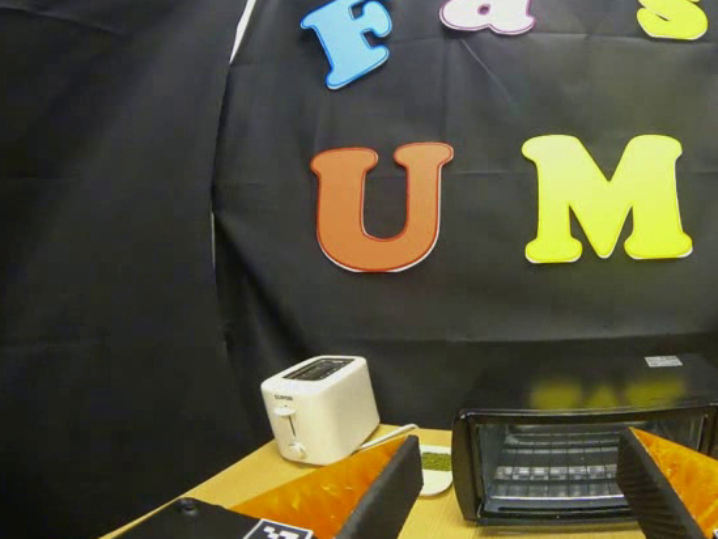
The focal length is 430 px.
So how far away from us is point [376, 470] in this picture? Reply in plain English. Approximately 12.1 centimetres.
Range to point [564, 397]? Reply in plain English. Roughly 39.0 centimetres.
How much is the distance from point [461, 417] to point [564, 397]? Reply in plain English. Just about 11.8 centimetres.
From point [662, 84], how far is point [454, 445]? Reply in plain English. About 85.7 centimetres.
Is point [662, 84] farther from the camera than point [461, 417], or is it the other way around? Reply in plain English. Looks like point [662, 84].
Compare point [471, 160] with point [454, 445]: which one is closer to the camera? Reply in plain English. The closer one is point [454, 445].
i need the depth for point [629, 377]
Reply in plain English. It's about 40.3 centimetres away.
